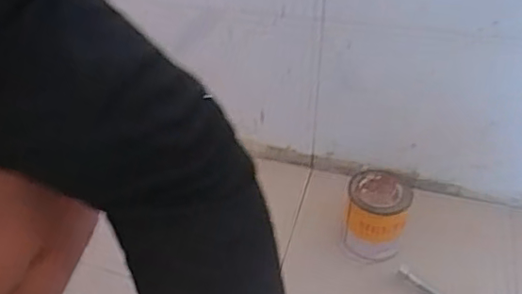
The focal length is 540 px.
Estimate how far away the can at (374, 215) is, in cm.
75.4
